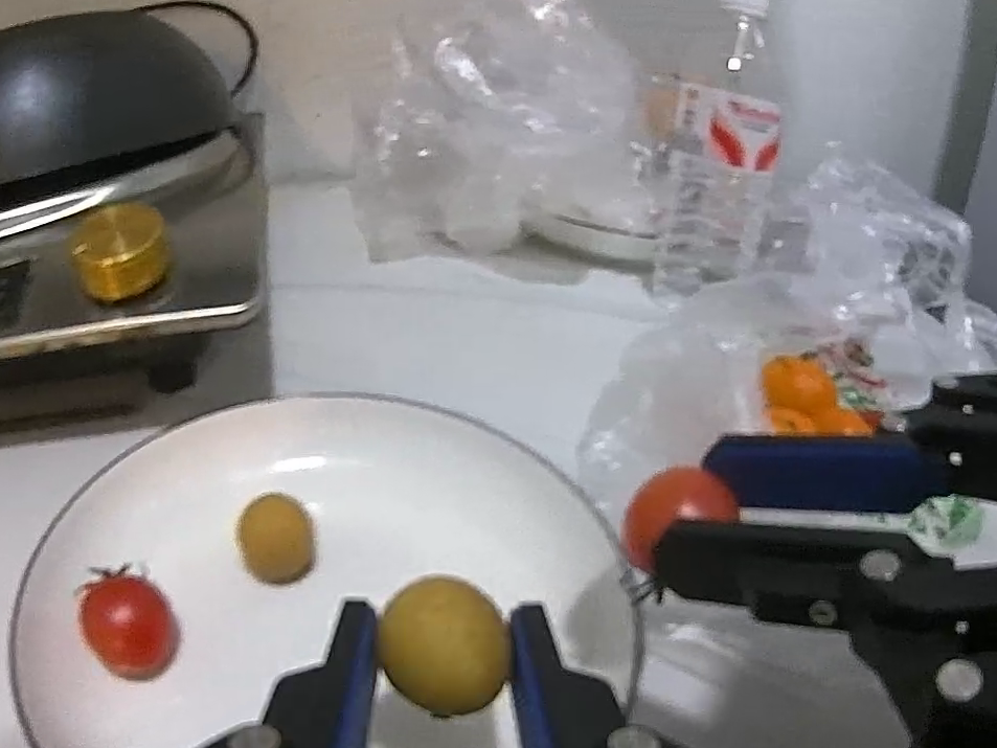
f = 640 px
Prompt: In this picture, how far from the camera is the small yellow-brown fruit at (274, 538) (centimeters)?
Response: 18.6

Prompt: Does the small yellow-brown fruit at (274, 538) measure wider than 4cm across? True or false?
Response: false

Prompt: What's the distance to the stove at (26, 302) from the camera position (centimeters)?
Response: 21.6

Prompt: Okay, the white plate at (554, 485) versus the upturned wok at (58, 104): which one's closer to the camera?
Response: white plate

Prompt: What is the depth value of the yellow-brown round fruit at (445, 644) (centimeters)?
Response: 10.6

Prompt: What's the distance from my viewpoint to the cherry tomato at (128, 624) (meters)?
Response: 0.155

